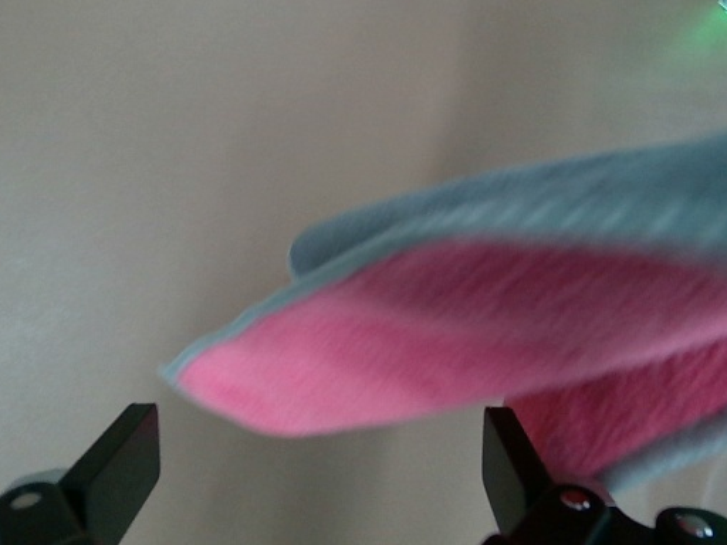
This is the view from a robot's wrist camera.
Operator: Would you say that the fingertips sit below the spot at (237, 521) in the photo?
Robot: No.
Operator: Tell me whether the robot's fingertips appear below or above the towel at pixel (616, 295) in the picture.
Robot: The robot's fingertips appear below the towel at pixel (616, 295) in the picture.
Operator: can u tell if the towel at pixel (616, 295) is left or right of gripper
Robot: My answer: right.
